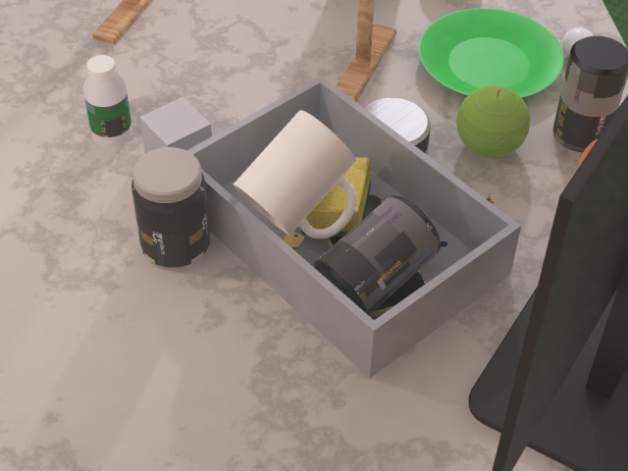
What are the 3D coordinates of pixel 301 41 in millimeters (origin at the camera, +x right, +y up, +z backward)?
(-15, 244, -1433)

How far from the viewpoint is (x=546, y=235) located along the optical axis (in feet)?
3.994

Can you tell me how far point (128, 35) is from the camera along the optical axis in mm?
1437

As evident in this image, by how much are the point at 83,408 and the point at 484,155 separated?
52.1cm

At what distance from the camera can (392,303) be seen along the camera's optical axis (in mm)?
1138

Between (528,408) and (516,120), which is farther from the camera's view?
(516,120)

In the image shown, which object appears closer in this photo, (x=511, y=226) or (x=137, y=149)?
(x=511, y=226)

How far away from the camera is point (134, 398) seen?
1.072 metres

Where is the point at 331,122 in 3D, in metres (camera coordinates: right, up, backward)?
(0.019, 0.129, -1.290)

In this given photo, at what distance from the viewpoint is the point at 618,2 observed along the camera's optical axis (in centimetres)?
295.2

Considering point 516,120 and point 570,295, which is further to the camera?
point 516,120

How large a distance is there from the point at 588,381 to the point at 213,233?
416mm

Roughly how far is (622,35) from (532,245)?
5.948 ft

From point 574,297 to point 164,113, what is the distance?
2.050 ft

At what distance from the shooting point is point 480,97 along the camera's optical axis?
4.119ft

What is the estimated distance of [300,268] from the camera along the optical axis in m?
1.088

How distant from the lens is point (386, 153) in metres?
1.233
